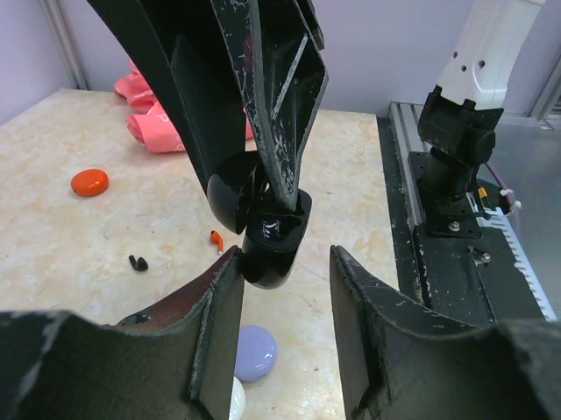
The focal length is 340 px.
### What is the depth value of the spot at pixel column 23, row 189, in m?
approximately 0.494 m

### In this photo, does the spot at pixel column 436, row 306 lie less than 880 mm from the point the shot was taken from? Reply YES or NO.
YES

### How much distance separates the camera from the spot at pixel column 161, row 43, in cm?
approximately 12.8 cm

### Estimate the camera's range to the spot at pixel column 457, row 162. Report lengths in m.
approximately 0.440 m

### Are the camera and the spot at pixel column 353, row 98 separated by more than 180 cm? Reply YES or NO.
NO

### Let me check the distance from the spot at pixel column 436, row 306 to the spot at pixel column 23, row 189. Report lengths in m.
approximately 0.575 m

